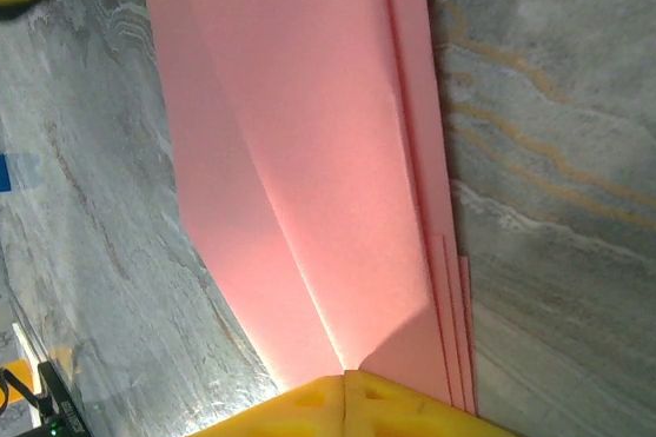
What lateral correction lines the TCP up with the pink sheet at (x=296, y=60)? The sideways correction needed to align the end effector with the pink sheet at (x=296, y=60) is 0.9 centimetres to the left.
Tell me how far into the scene the pink sheet at (x=296, y=60) sits, measured from the camera. From the look of it, the pink sheet at (x=296, y=60) is 8.4 centimetres from the camera.
